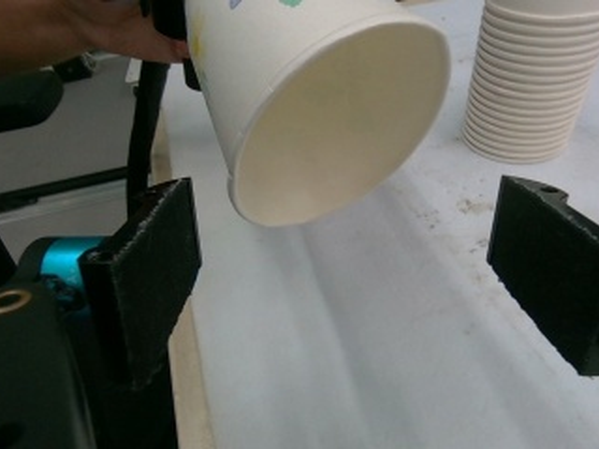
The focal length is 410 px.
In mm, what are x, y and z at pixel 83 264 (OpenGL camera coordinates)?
(-37, -7, -71)

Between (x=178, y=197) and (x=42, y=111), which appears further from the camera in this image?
(x=42, y=111)

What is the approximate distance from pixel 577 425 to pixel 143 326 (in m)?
0.166

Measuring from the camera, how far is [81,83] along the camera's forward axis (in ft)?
7.357

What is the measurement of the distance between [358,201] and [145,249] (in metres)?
0.195

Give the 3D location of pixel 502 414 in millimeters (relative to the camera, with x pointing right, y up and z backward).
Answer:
(81, -76, -159)

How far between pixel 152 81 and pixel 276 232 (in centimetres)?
13.0

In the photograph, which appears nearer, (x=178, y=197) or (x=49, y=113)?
(x=178, y=197)

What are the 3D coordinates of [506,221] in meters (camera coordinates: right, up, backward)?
(0.053, 0.001, -0.102)

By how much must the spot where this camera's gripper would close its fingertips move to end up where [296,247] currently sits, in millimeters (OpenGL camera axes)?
(-14, -7, -129)

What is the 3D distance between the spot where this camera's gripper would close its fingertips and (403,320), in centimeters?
10.0

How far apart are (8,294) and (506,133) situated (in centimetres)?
28.0

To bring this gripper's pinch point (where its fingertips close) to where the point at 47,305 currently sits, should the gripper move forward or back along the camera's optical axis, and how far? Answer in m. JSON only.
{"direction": "back", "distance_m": 0.047}

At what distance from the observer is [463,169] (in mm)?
276

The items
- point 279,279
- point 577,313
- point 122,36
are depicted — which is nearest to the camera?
point 577,313

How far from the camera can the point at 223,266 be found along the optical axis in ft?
0.776

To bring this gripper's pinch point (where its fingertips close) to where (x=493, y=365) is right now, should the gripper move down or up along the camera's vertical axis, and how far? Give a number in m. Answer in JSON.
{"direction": "down", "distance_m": 0.055}

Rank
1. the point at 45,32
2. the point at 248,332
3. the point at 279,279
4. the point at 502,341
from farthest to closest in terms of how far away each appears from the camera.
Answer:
the point at 45,32 → the point at 279,279 → the point at 248,332 → the point at 502,341

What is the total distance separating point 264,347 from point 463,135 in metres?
0.214

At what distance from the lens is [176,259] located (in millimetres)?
97

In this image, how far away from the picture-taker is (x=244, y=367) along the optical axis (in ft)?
0.618

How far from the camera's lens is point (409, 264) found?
0.221m

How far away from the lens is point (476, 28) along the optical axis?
18.17 inches

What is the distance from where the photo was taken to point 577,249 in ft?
0.254

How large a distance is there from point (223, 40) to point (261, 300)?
0.141m

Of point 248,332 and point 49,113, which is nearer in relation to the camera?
point 248,332

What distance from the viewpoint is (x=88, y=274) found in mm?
71
